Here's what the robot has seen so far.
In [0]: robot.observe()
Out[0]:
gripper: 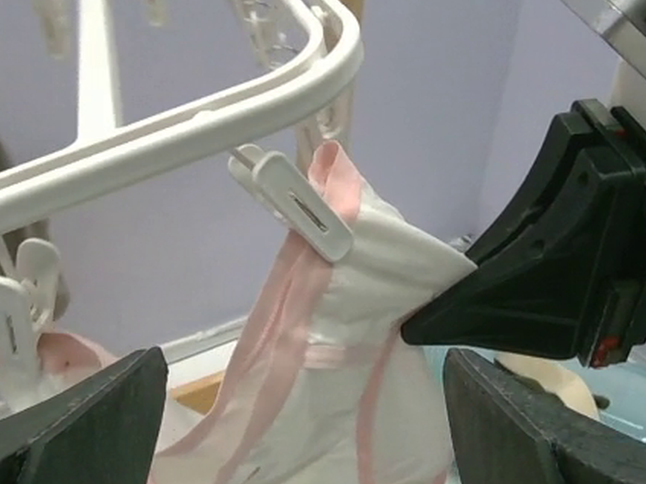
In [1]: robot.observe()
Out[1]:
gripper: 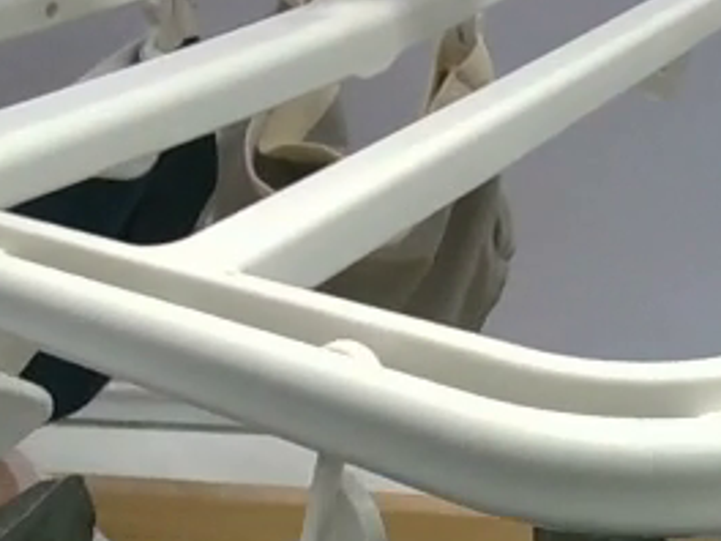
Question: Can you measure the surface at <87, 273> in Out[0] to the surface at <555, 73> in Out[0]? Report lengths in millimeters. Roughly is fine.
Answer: 726

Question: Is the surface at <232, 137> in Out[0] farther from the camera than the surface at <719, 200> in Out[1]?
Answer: No

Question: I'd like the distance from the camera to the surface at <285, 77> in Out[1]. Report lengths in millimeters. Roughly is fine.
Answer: 281

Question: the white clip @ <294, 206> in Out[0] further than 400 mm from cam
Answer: No

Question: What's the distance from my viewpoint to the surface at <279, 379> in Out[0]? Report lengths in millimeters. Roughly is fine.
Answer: 245

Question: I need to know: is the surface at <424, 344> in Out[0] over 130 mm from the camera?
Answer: Yes

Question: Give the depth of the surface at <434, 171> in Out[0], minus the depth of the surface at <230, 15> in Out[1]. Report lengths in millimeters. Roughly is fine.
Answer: 370

